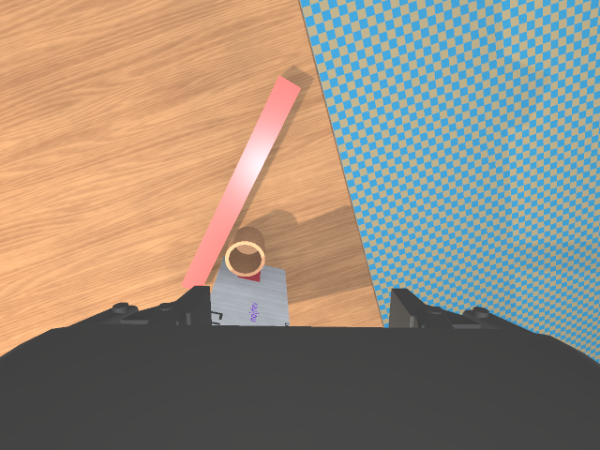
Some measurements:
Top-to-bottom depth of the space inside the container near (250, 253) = 4.3 centimeters
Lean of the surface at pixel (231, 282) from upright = 0°
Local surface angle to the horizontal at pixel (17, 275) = 0°
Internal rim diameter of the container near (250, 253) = 3.4 centimeters
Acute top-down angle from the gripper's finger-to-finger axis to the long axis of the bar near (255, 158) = 62°
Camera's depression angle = 69°
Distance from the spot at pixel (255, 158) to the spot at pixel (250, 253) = 11.7 centimeters
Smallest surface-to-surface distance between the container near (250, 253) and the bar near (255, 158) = 0.5 centimeters
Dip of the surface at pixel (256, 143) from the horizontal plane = 0°
